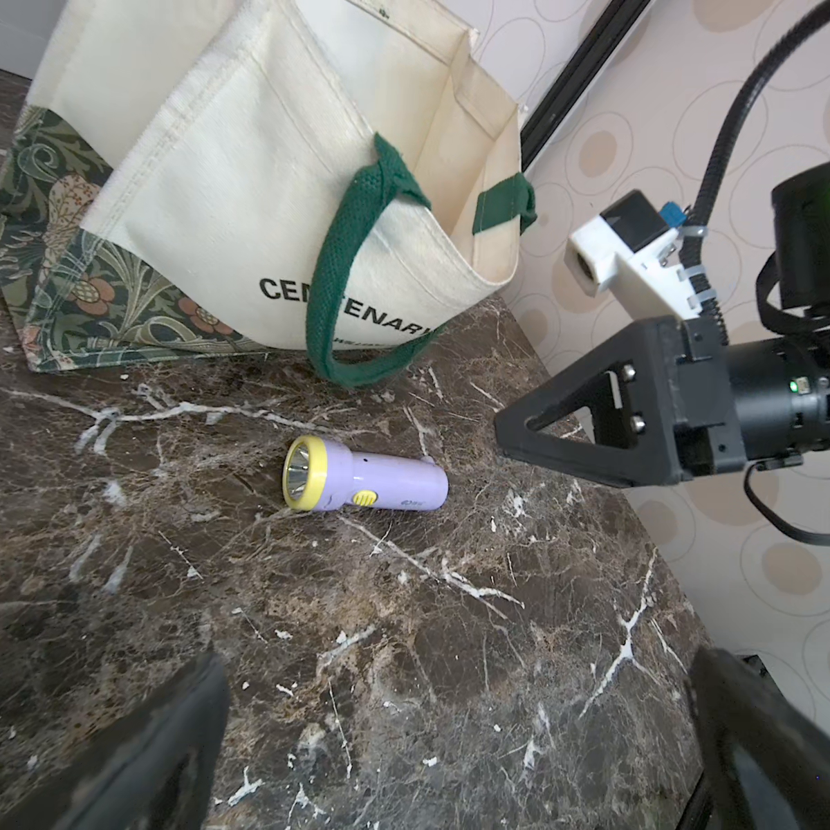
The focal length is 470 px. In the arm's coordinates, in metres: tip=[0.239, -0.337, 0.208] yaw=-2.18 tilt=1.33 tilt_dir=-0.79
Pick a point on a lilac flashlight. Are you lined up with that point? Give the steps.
Lilac flashlight: pixel (332, 476)
Going straight down, the gripper lands at: (187, 811)
Gap right in the image ≈ 0.014 m
Gap up in the image ≈ 0.153 m
Image right, in the arm's axes = (cos(yaw), sin(yaw)) = (cos(-2.18), sin(-2.18)) = (-0.572, -0.820)
Image up, in the arm's axes = (-sin(yaw), cos(yaw)) = (0.820, -0.572)
Move = gap right · image right + gap up · image up = 0.014 · (-0.572, -0.820) + 0.153 · (0.820, -0.572) = (0.117, -0.099) m
Target = tip + move = (0.239, -0.337) + (0.117, -0.099) = (0.356, -0.436) m
Length of the move = √(0.117² + (-0.099)²) = 0.153 m
Lined up (within 0.02 m)? 0.153 ≥ 0.02, so no
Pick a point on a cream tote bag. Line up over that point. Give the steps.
Cream tote bag: pixel (263, 185)
Going straight down, the gripper lands at: (187, 811)
Gap right in the image ≈ -0.087 m (measured in the arm's xy plane; from this camera angle, the point appears right of the landing spot)
Gap up in the image ≈ 0.192 m
Image right, in the arm's axes = (cos(yaw), sin(yaw)) = (cos(-2.18), sin(-2.18)) = (-0.572, -0.820)
Image up, in the arm's axes = (-sin(yaw), cos(yaw)) = (0.820, -0.572)
Move = gap right · image right + gap up · image up = -0.087 · (-0.572, -0.820) + 0.192 · (0.820, -0.572) = (0.207, -0.038) m
Target = tip + move = (0.239, -0.337) + (0.207, -0.038) = (0.446, -0.375) m
Length of the move = √(0.207² + (-0.038)²) = 0.210 m
Lined up before moving (within 0.02 m)? 0.210 ≥ 0.02, so no
